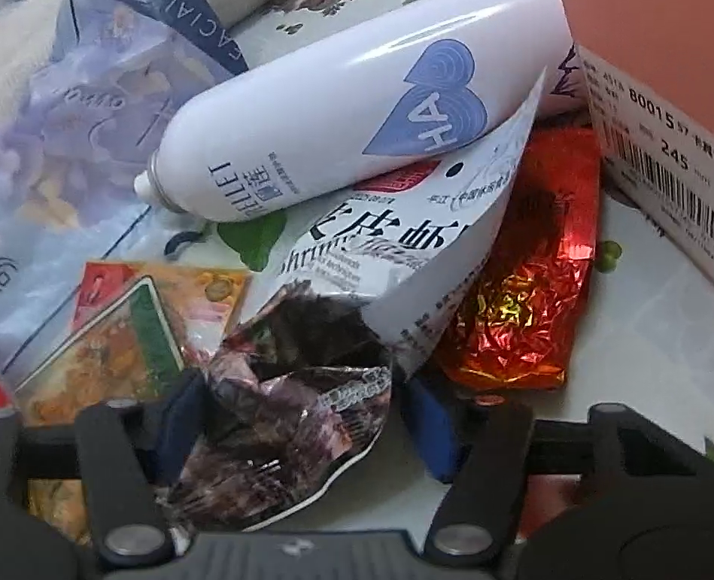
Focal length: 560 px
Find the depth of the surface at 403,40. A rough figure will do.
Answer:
Approximately 18 cm.
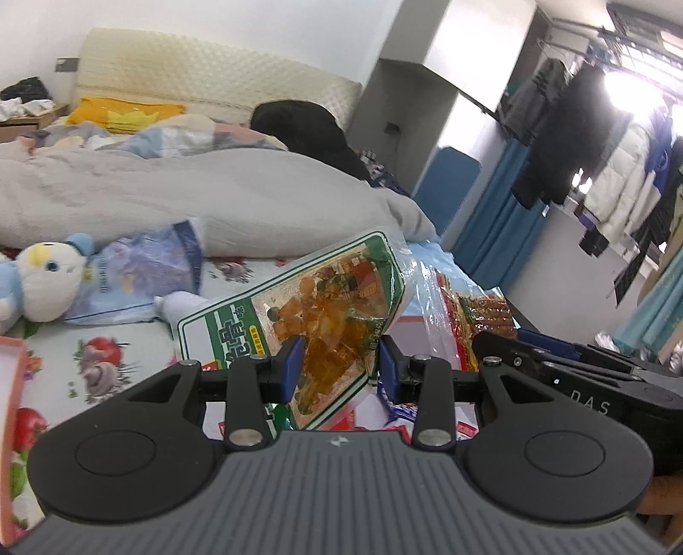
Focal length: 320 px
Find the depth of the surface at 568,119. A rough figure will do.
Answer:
Approximately 105 cm.
